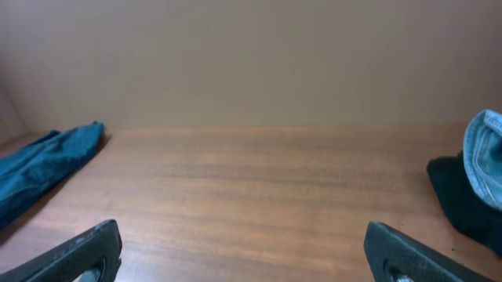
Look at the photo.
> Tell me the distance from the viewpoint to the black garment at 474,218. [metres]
0.282
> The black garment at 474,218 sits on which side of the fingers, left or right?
right
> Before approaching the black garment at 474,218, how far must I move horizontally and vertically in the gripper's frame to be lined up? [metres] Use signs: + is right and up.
[0.252, -0.126]
